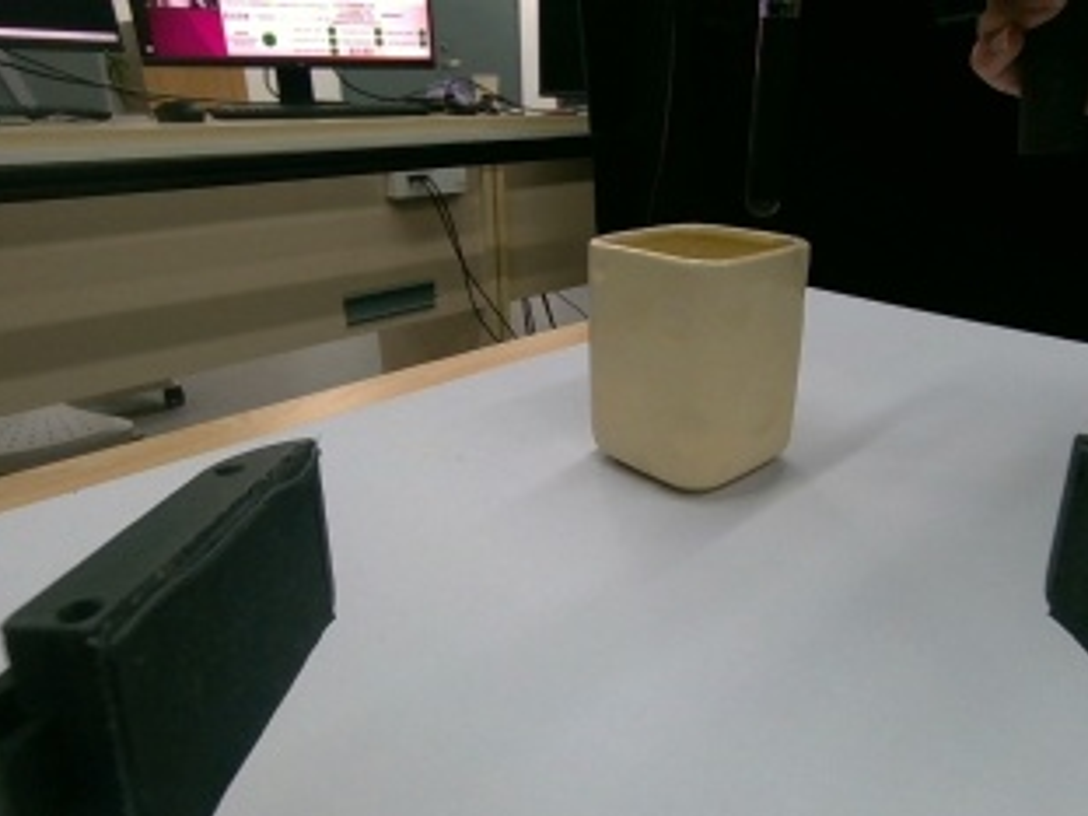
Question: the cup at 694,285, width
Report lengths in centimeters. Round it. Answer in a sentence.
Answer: The width across the cup at 694,285 works out to 10 centimeters.

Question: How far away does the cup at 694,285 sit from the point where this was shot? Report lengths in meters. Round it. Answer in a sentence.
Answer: The cup at 694,285 is at a depth of 0.31 meters.

